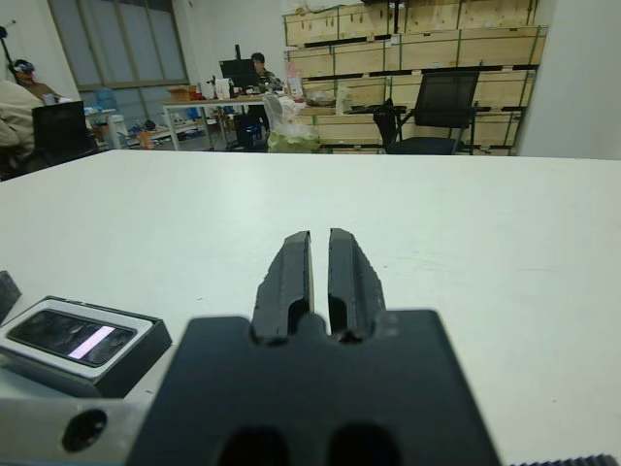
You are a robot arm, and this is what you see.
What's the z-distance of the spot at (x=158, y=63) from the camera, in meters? About 4.280 m.
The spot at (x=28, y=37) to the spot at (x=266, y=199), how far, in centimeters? About 428.9 cm.
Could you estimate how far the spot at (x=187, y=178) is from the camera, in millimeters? About 536 mm.
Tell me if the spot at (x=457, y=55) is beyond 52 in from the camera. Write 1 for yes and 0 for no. 1
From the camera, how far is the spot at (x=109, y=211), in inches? About 16.4 in.
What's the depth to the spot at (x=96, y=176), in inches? About 23.1 in.
